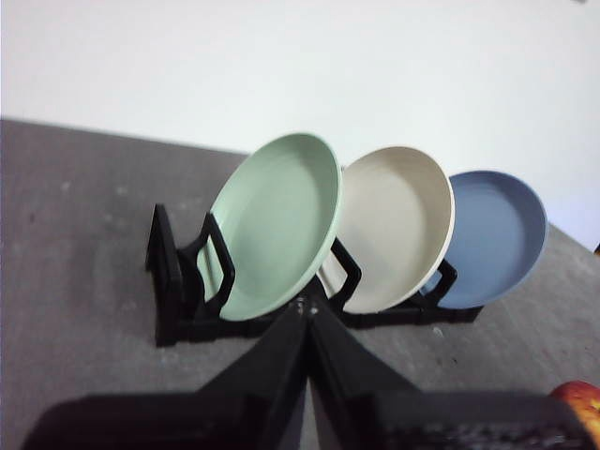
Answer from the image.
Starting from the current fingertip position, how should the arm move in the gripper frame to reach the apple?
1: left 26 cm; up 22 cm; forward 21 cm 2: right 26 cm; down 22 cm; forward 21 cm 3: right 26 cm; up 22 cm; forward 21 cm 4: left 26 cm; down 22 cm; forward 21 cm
2
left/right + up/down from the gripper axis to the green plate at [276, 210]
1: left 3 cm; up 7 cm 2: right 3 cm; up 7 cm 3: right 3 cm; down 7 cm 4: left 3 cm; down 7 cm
4
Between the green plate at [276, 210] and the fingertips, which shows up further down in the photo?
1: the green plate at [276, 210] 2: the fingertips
2
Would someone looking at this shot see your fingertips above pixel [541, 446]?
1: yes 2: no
1
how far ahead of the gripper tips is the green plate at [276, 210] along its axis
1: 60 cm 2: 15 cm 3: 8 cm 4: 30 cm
4
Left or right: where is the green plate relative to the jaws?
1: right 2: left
2
